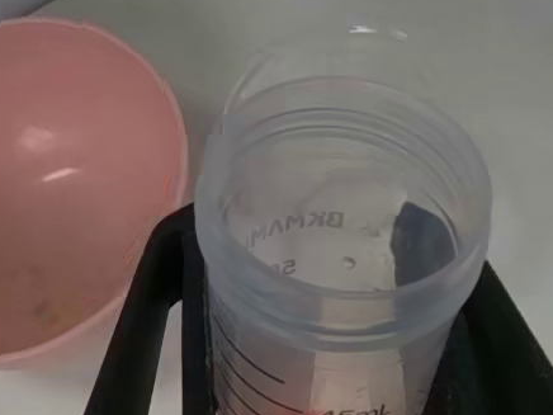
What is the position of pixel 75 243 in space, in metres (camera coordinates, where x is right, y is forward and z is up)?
(-0.093, 0.375, -0.017)

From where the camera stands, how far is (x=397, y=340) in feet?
0.31

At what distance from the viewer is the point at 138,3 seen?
43.9 cm

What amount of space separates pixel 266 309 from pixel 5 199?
1.019ft

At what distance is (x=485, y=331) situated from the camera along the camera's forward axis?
3.91 inches

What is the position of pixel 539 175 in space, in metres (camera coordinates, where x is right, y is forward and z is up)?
(0.117, 0.371, 0.014)

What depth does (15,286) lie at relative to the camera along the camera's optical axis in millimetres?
366

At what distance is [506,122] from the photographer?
38.4 centimetres

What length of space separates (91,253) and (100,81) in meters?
0.08

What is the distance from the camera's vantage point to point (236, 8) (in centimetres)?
42.9

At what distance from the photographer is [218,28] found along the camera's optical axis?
425 mm

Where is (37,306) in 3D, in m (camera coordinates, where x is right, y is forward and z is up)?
(-0.108, 0.363, -0.045)

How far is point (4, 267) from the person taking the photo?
369mm

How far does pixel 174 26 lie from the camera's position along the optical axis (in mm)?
429
